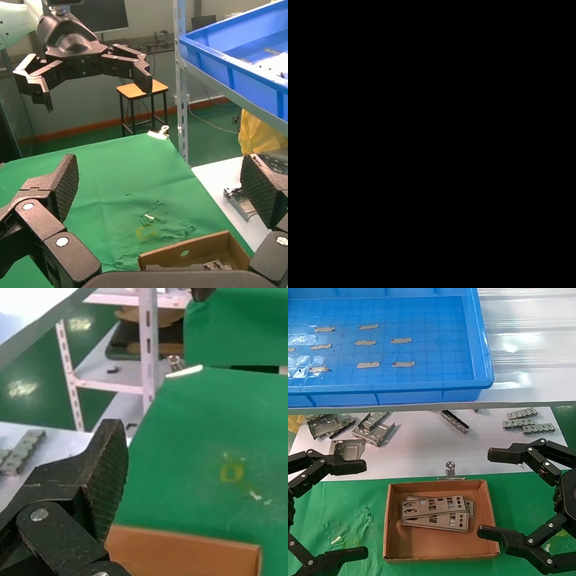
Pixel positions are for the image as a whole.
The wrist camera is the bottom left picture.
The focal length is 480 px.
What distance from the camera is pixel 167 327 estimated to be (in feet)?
6.371

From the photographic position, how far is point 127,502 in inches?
25.46

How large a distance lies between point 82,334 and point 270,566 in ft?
8.505

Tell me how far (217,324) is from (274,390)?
2.110ft

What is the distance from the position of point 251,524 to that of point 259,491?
61mm

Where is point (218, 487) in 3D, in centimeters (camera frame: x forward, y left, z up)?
(65.3, -10.4, -7.6)

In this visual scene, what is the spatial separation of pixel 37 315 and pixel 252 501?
0.356m

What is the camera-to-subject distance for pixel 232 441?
0.733 meters

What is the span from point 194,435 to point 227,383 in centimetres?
17.6

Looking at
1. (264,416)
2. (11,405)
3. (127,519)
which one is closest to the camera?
(127,519)

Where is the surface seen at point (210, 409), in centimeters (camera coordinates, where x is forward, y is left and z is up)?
(80.8, -11.6, 3.8)

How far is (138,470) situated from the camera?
69.5 cm

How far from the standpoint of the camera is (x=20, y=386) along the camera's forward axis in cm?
263.9

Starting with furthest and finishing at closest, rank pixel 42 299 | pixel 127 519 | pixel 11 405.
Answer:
1. pixel 11 405
2. pixel 127 519
3. pixel 42 299

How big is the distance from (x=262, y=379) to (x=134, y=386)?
95.7 centimetres

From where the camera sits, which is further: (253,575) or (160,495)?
(160,495)

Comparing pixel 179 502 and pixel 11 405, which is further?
pixel 11 405

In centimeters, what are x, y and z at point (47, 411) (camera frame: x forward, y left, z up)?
(244.0, 45.0, 10.2)

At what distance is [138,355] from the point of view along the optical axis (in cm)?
197.9

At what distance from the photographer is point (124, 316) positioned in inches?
87.47

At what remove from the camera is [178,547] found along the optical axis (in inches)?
20.78

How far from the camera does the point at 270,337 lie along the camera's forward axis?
4.560 feet
